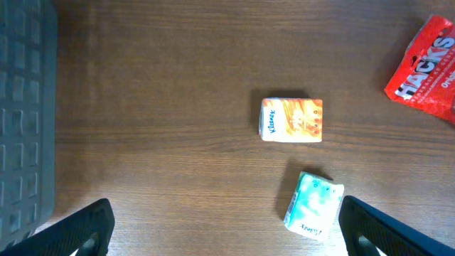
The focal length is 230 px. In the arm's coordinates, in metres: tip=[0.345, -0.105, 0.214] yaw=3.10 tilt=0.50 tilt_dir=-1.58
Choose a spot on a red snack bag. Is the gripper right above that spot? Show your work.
Red snack bag: pixel (421, 86)
Where the gripper would land: (229, 159)
Error right in the image ≈ 0.243 m
Error up in the image ≈ 0.098 m
Image right, in the arm's axes = (cos(yaw), sin(yaw)) = (cos(3.10), sin(3.10)) = (-0.999, 0.042)
Image up, in the arm's axes = (-sin(yaw), cos(yaw)) = (-0.042, -0.999)
Move = error right * image right + error up * image up = 0.243 * (-0.999, 0.042) + 0.098 * (-0.042, -0.999) = (-0.247, -0.088) m
New position = tip + move = (0.345, -0.105) + (-0.247, -0.088) = (0.098, -0.193) m
Distance to move = sqrt((-0.247)^2 + (-0.088)^2) = 0.262 m
Lined up (within 0.02 m)? 0.262 >= 0.02, so no
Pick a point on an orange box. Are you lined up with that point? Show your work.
Orange box: pixel (291, 116)
Where the gripper would land: (229, 159)
Error right in the image ≈ 0.078 m
Error up in the image ≈ 0.058 m
Image right, in the arm's axes = (cos(yaw), sin(yaw)) = (cos(3.10), sin(3.10)) = (-0.999, 0.042)
Image up, in the arm's axes = (-sin(yaw), cos(yaw)) = (-0.042, -0.999)
Move = error right * image right + error up * image up = 0.078 * (-0.999, 0.042) + 0.058 * (-0.042, -0.999) = (-0.080, -0.055) m
New position = tip + move = (0.345, -0.105) + (-0.080, -0.055) = (0.265, -0.160) m
Distance to move = sqrt((-0.080)^2 + (-0.055)^2) = 0.097 m
Lined up (within 0.02 m)? 0.097 >= 0.02, so no
